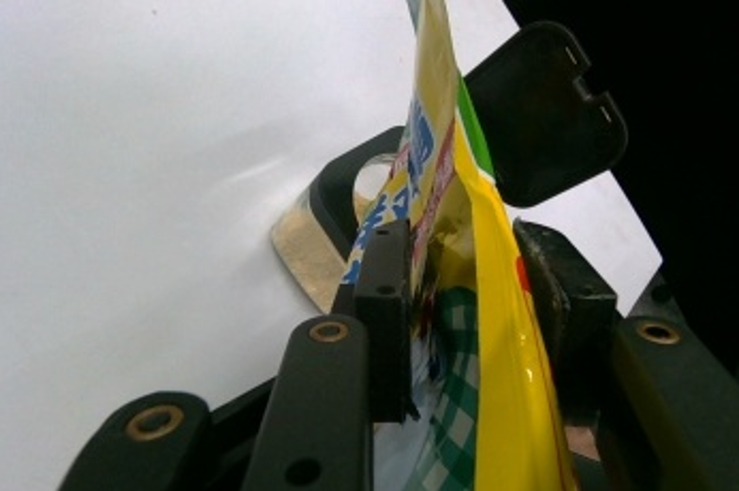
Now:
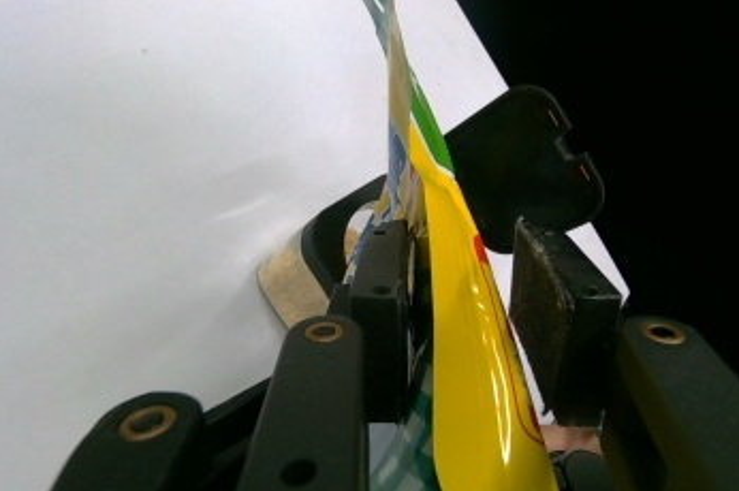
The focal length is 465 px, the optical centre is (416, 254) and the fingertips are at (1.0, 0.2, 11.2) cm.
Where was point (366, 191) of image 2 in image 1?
[377, 142]
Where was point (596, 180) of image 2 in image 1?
[619, 121]
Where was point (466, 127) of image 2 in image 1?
[479, 71]
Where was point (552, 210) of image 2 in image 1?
[571, 157]
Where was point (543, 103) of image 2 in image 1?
[560, 40]
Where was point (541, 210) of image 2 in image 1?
[560, 157]
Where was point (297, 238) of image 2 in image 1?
[307, 197]
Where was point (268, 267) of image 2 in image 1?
[281, 228]
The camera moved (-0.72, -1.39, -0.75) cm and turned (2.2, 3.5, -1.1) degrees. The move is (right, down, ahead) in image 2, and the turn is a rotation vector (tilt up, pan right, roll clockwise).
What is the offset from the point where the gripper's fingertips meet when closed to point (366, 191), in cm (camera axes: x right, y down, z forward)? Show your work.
In image 1: (377, 142)
Lens distortion: small
Corrected for the turn = (377, 142) rotated by (-2.2, -3.5, 1.1) degrees = (351, 159)
Parallax in y = 159 - 191 = -32 px
Pixels from centre = 159 - 254 = -95 px
Depth = (focal length * move down - pixels from centre * move ahead) / parallax = (465 * (-1.39) - (-95) * (-0.75)) / (-32) = (-646.35 - 71.25) / (-32) = -717.6 / (-32) = 22.4 cm
Right of the camera = (x - centre x) * depth / focal length = (366 - 416) * 22.4 / 465 = -2.4 cm
Down from the camera = (y - centre y) * depth / focal length = (191 - 254) * 22.4 / 465 = -3.0 cm
From the fingertips = (right, down, depth) - fingertips = (-2.4, -3.0, 22.4) - (1.0, 0.2, 11.2) = (-3.4, -3.2, 11.2) cm
Would the fingertips close on that exact spot? no
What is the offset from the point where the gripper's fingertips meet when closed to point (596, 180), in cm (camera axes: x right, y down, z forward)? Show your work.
In image 1: (619, 121)
Lens distortion: small
Corrected for the turn = (619, 121) rotated by (-2.2, -3.5, 1.1) degrees = (586, 147)
Parallax in y = 147 - 180 = -33 px
Pixels from centre = 147 - 254 = -107 px
Depth = (focal length * move down - pixels from centre * move ahead) / parallax = (465 * (-1.39) - (-107) * (-0.75)) / (-33) = (-646.35 - 80.25) / (-33) = -726.6 / (-33) = 22.0 cm
Right of the camera = (x - centre x) * depth / focal length = (596 - 416) * 22.0 / 465 = 8.5 cm
Down from the camera = (y - centre y) * depth / focal length = (180 - 254) * 22.0 / 465 = -3.5 cm
From the fingertips = (right, down, depth) - fingertips = (8.5, -3.5, 22.0) - (1.0, 0.2, 11.2) = (7.5, -3.7, 10.8) cm
Would the fingertips close on that exact spot? no
